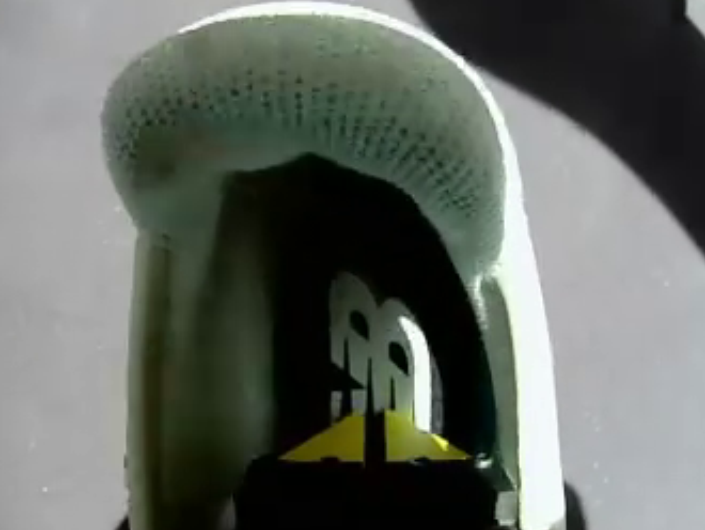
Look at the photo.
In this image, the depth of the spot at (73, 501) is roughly 15.1 cm.
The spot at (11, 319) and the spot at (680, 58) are 32.7 cm apart.
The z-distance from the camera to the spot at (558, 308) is 15.1 cm.
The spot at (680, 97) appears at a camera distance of 15.4 cm.
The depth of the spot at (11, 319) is 15.6 cm.
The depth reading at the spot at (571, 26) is 15.7 cm.
